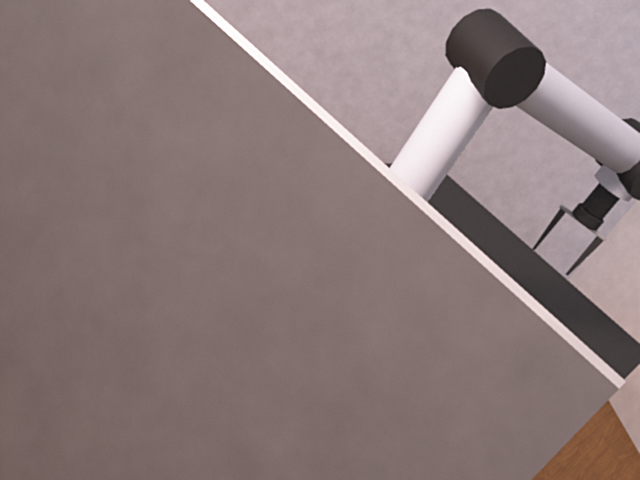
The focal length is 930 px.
farther from viewpoint point (439,174) vs point (415,70) = Point (415,70).
depth of point (408,162) = 150cm.
point (394,126) depth = 429cm.
point (432,55) → point (394,126) length = 37cm.
z offset point (543,115) from point (487,285) = 88cm.
point (432,55) observed depth = 412cm.
